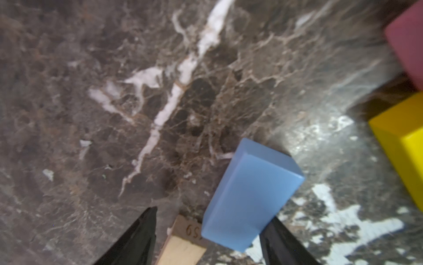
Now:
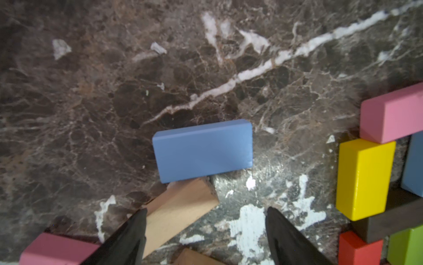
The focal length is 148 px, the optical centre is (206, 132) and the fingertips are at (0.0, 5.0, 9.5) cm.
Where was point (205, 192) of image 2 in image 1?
[186, 243]
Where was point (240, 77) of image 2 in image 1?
[158, 123]
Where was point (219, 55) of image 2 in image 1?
[126, 117]
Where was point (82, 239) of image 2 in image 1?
out of view
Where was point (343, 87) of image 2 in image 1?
[319, 36]
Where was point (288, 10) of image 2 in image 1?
[154, 12]
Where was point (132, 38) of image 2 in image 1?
[68, 145]
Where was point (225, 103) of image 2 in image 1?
[163, 153]
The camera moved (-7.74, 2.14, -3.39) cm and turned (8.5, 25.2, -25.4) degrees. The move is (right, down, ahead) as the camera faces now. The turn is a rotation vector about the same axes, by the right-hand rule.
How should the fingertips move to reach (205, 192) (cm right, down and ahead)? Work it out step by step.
Match in image 1: (186, 243)
Lens distortion: small
Without the rotation = (186, 243) rotated by (-8.5, -25.2, 25.4) degrees = (21, 277)
Disparity in x = 21 - 205 = -184 px
Pixels from centre = 21 - 206 = -185 px
Depth = (focal length * move right - pixels from centre * move ahead) / disparity = (148 * (-7.74) - (-185) * (-3.39)) / (-184) = (-1145.52 - 627.15) / (-184) = -1772.67 / (-184) = 9.6 cm
Right of the camera ≈ -0.1 cm
Down from the camera ≈ 3.7 cm
Offset = (right, down, depth) - fingertips = (-0.1, 3.7, 9.6) - (0.0, 5.0, 9.5) = (-0.1, -1.3, 0.1) cm
Between the fingers? maybe
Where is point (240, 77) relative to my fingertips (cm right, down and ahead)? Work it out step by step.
Match in image 1: (158, 123)
Lens distortion: small
Without the rotation = (158, 123) rotated by (-8.5, -25.2, 25.4) degrees = (78, 103)
Disparity in x = 78 - 240 = -162 px
Pixels from centre = 78 - 206 = -128 px
Depth = (focal length * move right - pixels from centre * move ahead) / disparity = (148 * (-7.74) - (-128) * (-3.39)) / (-162) = (-1145.52 - 433.92) / (-162) = -1579.44 / (-162) = 9.7 cm
Right of the camera ≈ 2.2 cm
Down from the camera ≈ -3.4 cm
Offset = (right, down, depth) - fingertips = (2.2, -3.4, 9.7) - (0.0, 5.0, 9.5) = (2.2, -8.4, 0.2) cm
Between the fingers? no
